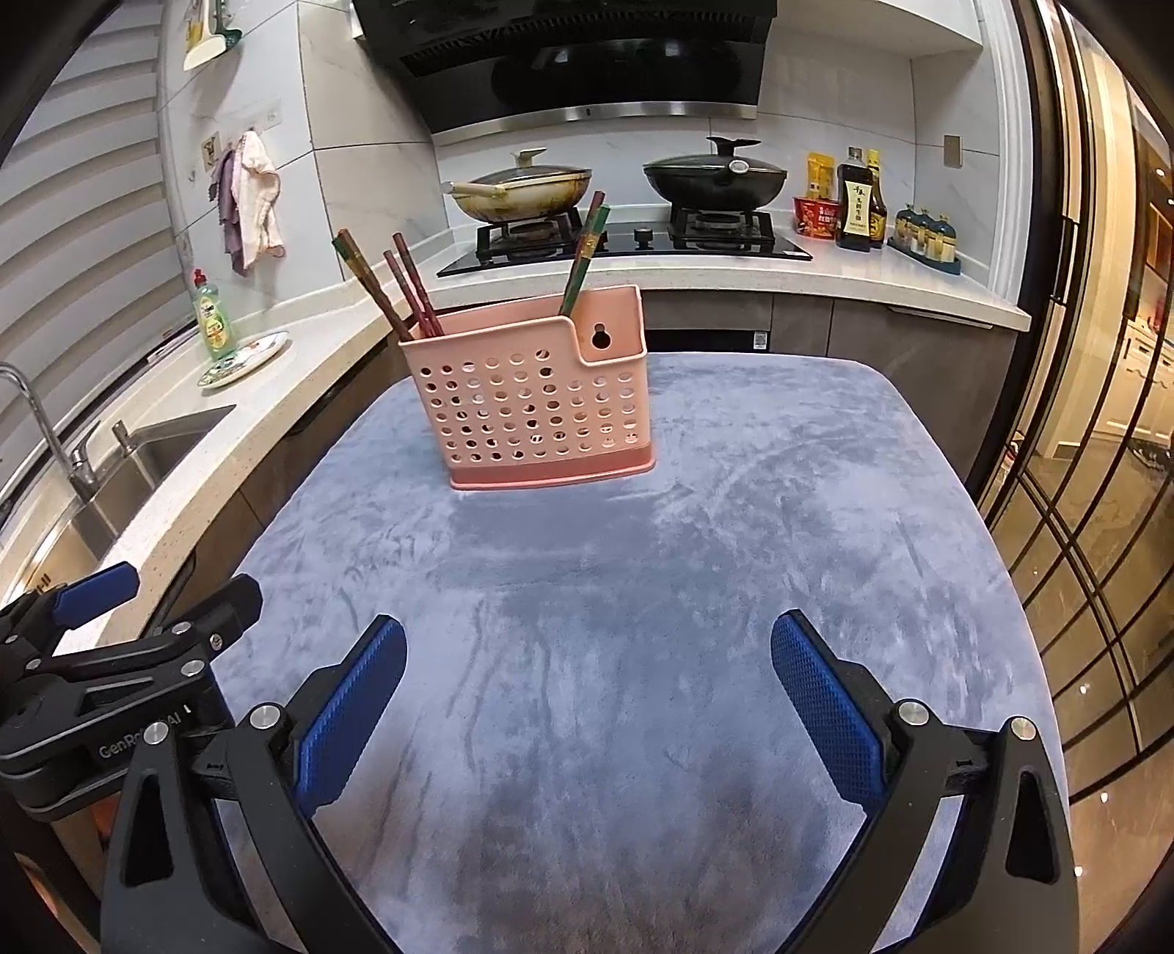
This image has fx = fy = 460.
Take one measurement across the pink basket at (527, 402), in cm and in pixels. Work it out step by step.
Physical size ~ 15.9 cm
Edges: (518, 300), (544, 486)
Size in pixels = sqrt((544 - 518)**2 + (486 - 300)**2) = 188 px
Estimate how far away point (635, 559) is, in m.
0.314
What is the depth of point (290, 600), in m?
0.316
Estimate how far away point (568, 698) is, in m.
0.242
